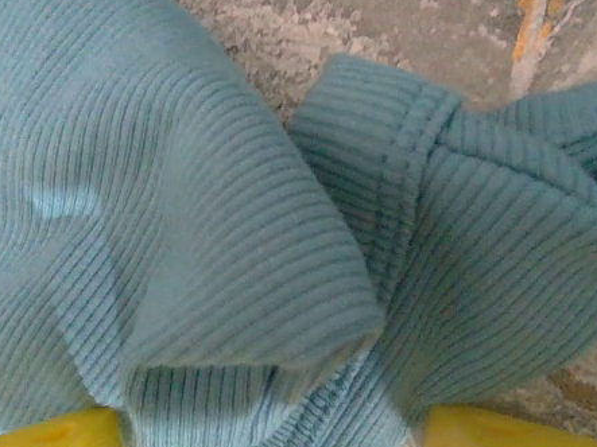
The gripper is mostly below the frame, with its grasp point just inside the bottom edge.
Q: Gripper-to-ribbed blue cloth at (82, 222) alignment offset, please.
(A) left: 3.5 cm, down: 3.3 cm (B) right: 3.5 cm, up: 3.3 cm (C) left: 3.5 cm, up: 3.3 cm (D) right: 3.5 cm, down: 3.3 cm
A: (C) left: 3.5 cm, up: 3.3 cm
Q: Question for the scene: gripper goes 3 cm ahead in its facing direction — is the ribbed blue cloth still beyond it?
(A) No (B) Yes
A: (A) No
